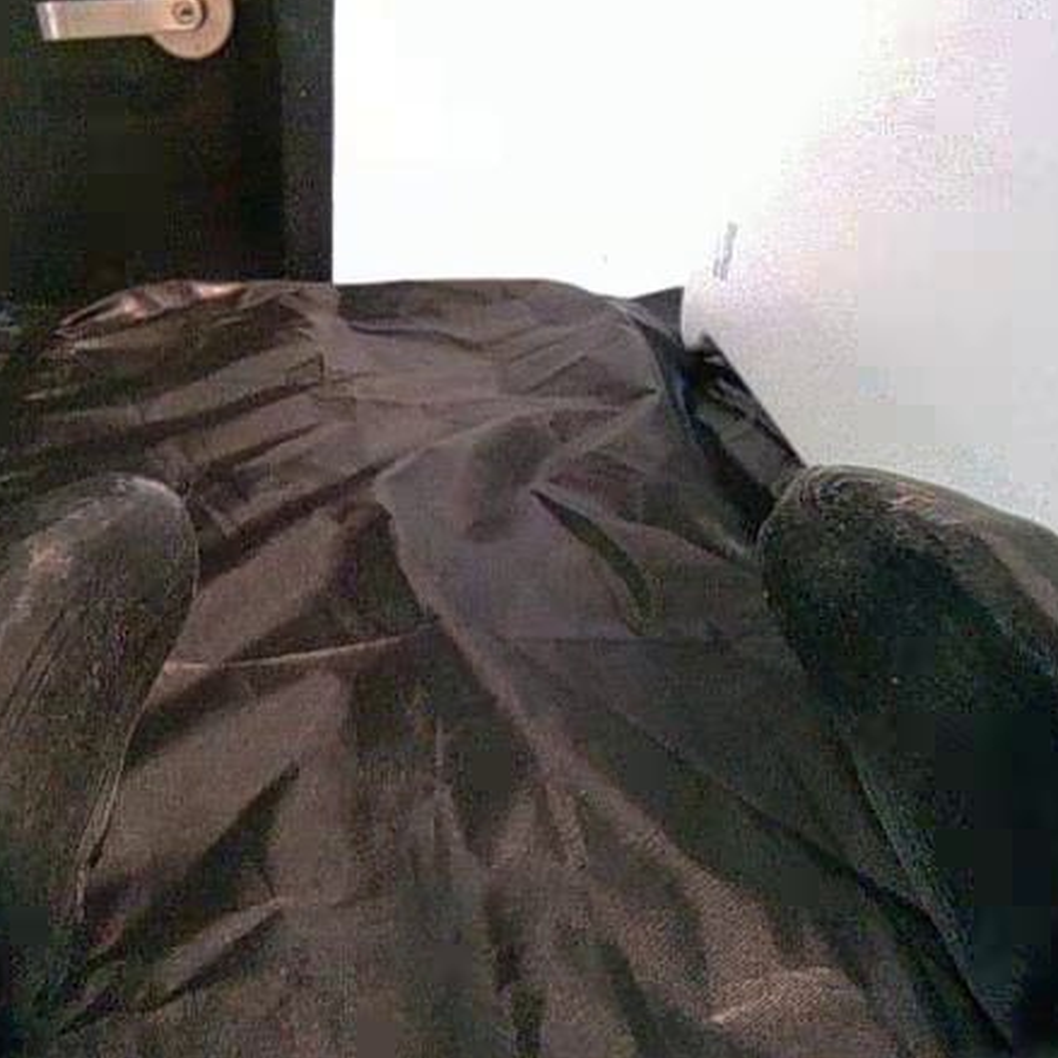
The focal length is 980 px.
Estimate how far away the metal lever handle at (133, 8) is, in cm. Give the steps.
Actual span ~ 13.3 cm
Edge pixels: (34, 8), (232, 8)
Span in the image = 232 - 34 = 198 px
Depth = focal length * actual span / span in the image = 980 * 13.3 / 198 = 65.8 cm
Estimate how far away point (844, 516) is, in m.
0.09
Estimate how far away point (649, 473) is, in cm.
37.8
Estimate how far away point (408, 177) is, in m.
0.66
